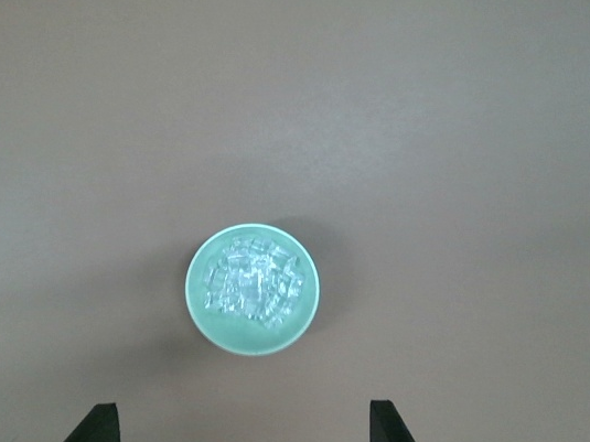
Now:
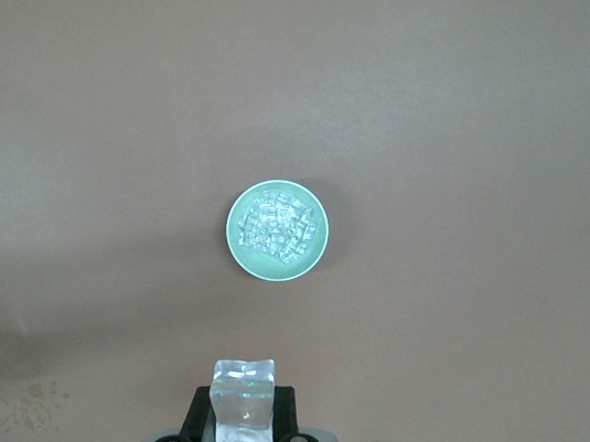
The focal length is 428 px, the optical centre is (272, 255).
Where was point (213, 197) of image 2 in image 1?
[171, 248]
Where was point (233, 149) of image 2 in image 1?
[192, 186]
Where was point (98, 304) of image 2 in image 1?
[33, 390]
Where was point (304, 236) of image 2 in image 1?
[290, 292]
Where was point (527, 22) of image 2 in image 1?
[557, 6]
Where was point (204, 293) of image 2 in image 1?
[167, 370]
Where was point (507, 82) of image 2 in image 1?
[536, 82]
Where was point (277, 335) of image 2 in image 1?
[263, 418]
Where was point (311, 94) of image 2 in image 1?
[287, 111]
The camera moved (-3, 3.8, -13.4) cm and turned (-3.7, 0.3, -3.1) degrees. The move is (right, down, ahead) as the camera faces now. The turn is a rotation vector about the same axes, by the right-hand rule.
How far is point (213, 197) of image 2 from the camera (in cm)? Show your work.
Same point in image 1: (171, 248)
Lens distortion: small
With the camera's turn undone = (171, 248) rotated by (3.7, -0.3, 3.1) degrees = (170, 215)
Shift in x = 170 − 213 = -43 px
Pixels from centre = 170 − 272 = -102 px
Depth = (focal length × move right − pixels from centre × move ahead) / shift = (428 × (-3) − (-102) × (-13.4)) / (-43) = (-1284 − 1366.8) / (-43) = -2650.8 / (-43) = 61.6 cm
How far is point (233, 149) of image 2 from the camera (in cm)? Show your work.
Same point in image 1: (192, 186)
Lens distortion: small
With the camera's turn undone = (192, 186) rotated by (3.7, -0.3, 3.1) degrees = (193, 153)
Shift in x = 193 − 233 = -40 px
Pixels from centre = 193 − 272 = -79 px
Depth = (focal length × move right − pixels from centre × move ahead) / shift = (428 × (-3) − (-79) × (-13.4)) / (-40) = (-1284 − 1058.6) / (-40) = -2342.6 / (-40) = 58.6 cm
